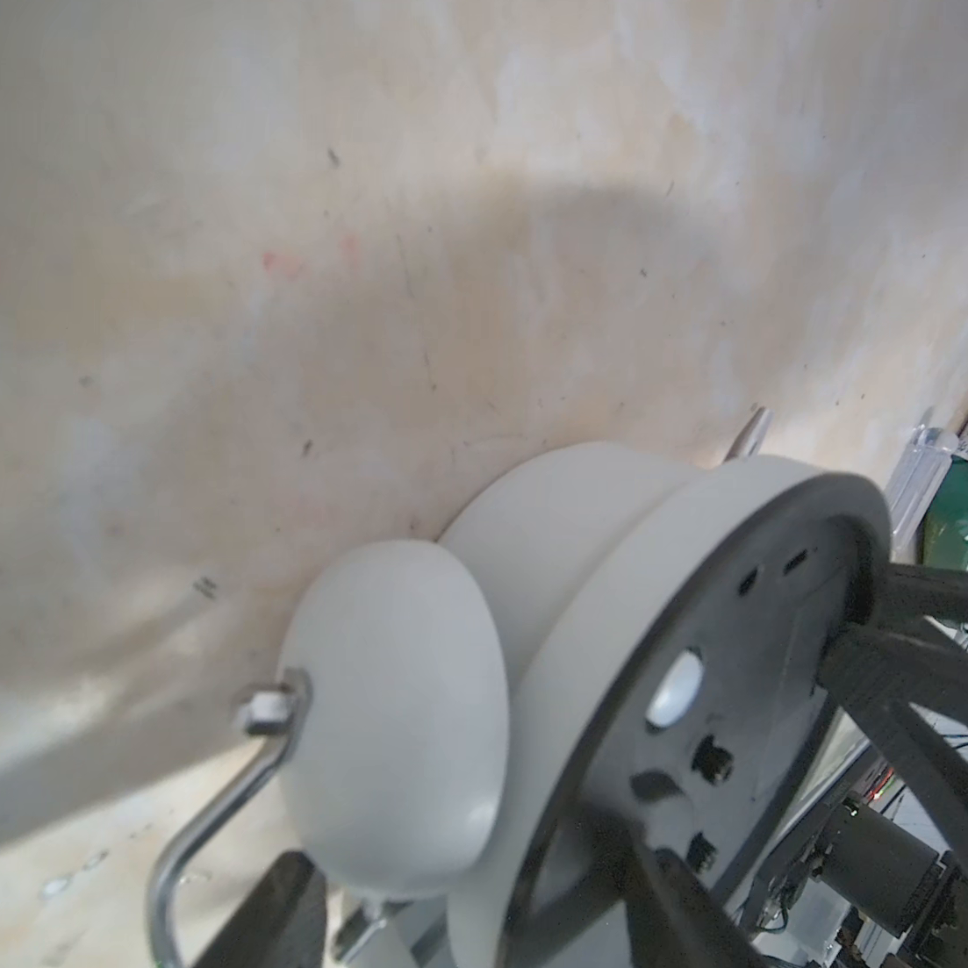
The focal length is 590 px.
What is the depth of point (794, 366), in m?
0.178
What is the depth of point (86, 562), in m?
0.079
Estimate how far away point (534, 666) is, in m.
0.086
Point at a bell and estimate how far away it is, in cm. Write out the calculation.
Location: (394, 713)
Edges: (293, 713), (508, 724)
Size in pixels = √((508 − 293)² + (724 − 713)²) = 215 px
Real size ≈ 3.0 cm
Distance = focal length × real size ÷ size in pixels = 590 × 3.0 ÷ 215 = 8.2 cm
